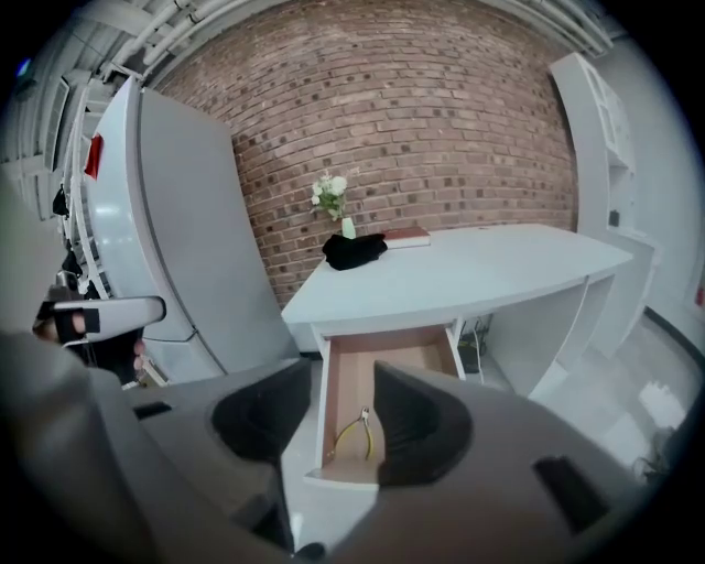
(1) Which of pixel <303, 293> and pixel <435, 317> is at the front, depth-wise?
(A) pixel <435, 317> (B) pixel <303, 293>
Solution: A
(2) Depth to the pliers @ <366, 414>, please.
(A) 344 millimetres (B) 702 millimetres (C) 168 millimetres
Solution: A
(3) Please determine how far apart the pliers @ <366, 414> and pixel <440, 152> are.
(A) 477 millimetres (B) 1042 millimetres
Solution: B
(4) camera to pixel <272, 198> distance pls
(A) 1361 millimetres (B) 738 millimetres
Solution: B
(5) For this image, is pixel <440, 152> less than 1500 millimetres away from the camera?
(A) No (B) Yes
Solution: B
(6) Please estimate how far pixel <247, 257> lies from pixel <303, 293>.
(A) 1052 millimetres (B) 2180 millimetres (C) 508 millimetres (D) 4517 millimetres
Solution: C
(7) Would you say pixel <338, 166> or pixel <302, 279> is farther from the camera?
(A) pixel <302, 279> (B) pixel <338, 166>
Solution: A
